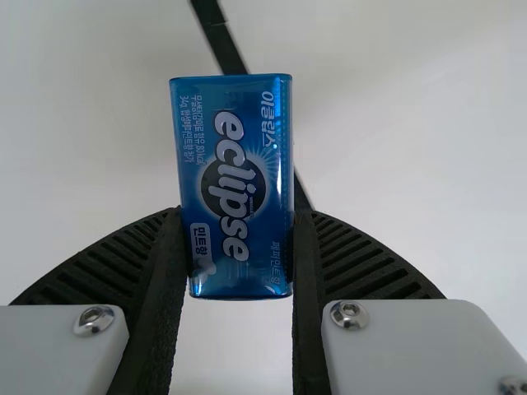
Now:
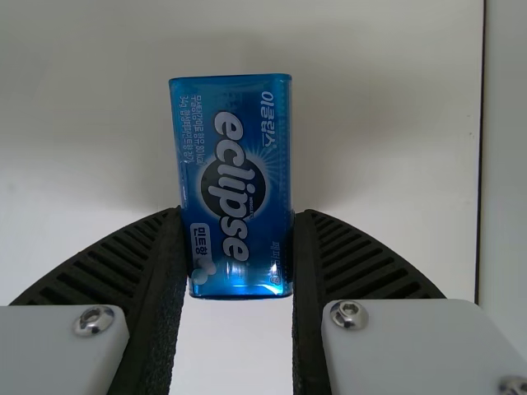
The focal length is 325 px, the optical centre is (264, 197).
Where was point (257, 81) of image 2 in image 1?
moved
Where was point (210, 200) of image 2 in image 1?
moved
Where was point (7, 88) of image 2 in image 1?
out of view
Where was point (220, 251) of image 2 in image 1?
moved
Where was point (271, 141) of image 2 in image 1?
moved
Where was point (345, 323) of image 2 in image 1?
on the gripper
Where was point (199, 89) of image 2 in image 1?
moved
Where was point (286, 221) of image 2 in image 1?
on the gripper
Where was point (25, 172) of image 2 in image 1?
[373, 25]
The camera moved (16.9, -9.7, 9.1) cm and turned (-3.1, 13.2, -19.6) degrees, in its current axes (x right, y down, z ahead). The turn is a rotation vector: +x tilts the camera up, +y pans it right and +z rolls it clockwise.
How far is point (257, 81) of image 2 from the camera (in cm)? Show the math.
In image 1: it moved, so can't triangulate
Depth ≈ 9.5 cm
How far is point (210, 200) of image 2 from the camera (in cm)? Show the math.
In image 1: it moved, so can't triangulate
Depth ≈ 10.4 cm
